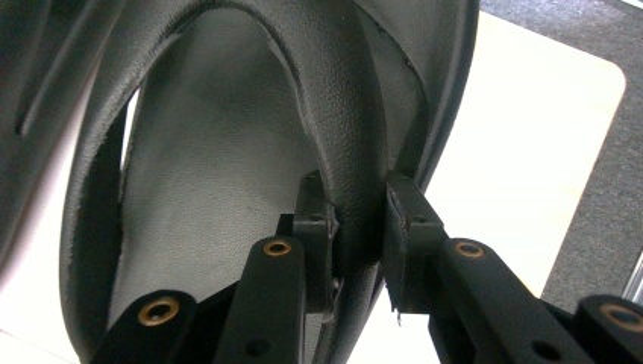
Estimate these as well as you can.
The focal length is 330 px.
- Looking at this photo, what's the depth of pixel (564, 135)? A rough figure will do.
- approx. 351 mm
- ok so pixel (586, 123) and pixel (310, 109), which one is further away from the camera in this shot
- pixel (586, 123)
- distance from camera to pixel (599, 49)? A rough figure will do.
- approx. 940 mm
